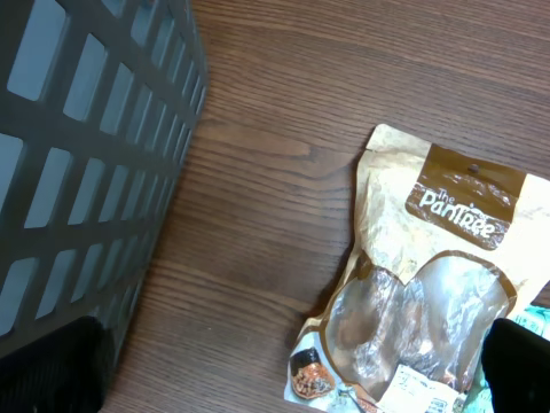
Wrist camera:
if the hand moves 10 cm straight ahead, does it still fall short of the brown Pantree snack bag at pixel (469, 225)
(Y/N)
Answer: Y
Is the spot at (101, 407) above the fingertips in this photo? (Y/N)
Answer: N.
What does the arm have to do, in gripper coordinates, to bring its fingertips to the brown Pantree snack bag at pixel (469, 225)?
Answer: Move 13.0 cm right, 5.4 cm down and 15.9 cm forward.
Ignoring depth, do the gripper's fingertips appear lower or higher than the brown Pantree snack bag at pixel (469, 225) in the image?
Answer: In the image, the gripper's fingertips appear lower than the brown Pantree snack bag at pixel (469, 225).
